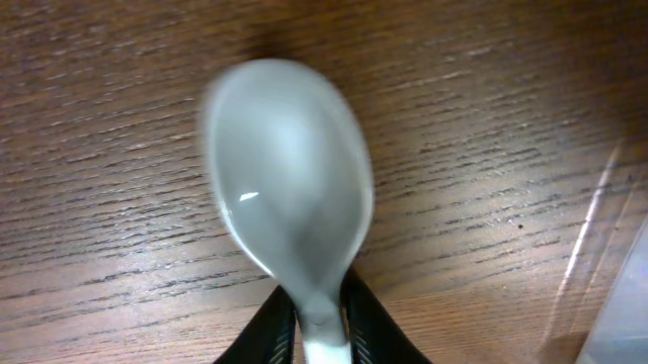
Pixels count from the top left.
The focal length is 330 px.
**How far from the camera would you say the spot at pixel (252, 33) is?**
0.062 metres

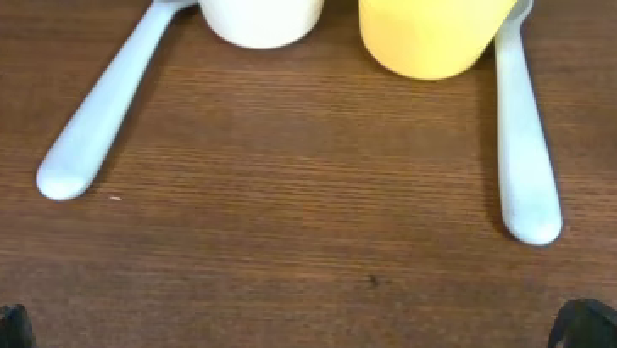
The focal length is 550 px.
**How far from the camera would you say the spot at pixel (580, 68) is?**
0.250 metres

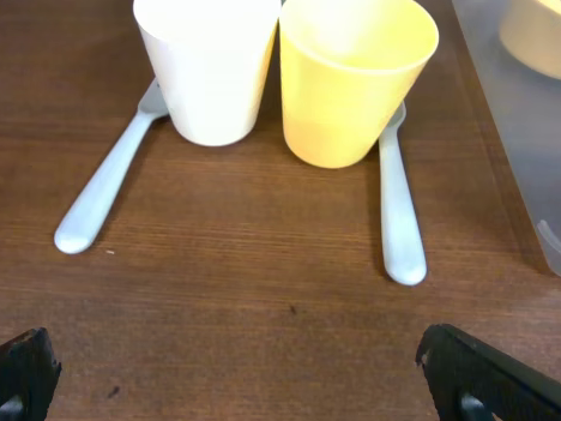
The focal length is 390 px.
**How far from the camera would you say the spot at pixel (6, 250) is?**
0.202 metres

